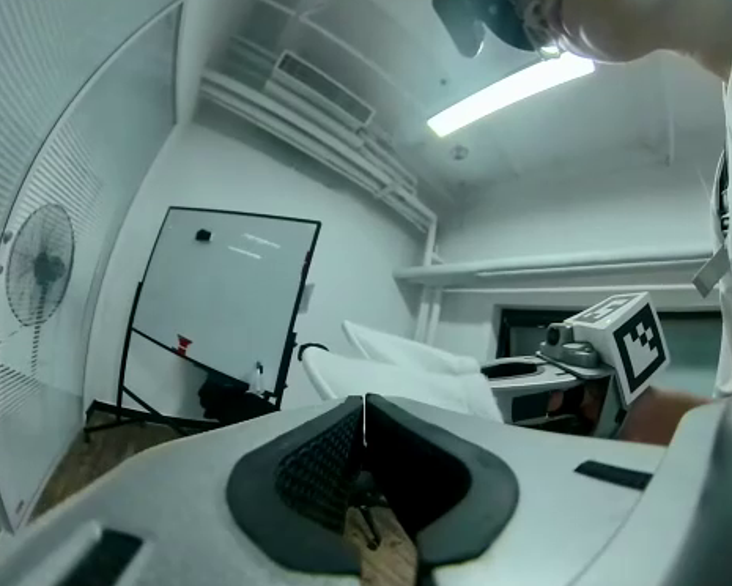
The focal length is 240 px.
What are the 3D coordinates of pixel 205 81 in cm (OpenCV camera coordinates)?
(-123.0, -162.6, 120.7)

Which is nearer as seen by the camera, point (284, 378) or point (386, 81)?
point (284, 378)

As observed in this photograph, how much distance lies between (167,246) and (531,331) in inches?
131.23

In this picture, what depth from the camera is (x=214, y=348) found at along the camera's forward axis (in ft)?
3.599

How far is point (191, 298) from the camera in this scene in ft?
3.811

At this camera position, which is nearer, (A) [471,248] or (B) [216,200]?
(B) [216,200]

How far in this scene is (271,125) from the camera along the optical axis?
5.402 feet

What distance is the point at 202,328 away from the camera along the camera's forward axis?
1.124 meters

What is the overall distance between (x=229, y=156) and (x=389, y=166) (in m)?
1.580

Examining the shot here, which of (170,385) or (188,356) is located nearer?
(188,356)

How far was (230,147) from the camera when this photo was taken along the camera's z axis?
1.752 meters

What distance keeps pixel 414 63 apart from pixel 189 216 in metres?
2.119

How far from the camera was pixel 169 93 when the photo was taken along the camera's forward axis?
0.904 meters

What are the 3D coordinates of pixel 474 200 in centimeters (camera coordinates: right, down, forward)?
(139.8, -116.3, 277.5)

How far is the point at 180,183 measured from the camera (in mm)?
1509

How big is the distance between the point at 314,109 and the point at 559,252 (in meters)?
2.573

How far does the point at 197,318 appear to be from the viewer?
3.733 feet
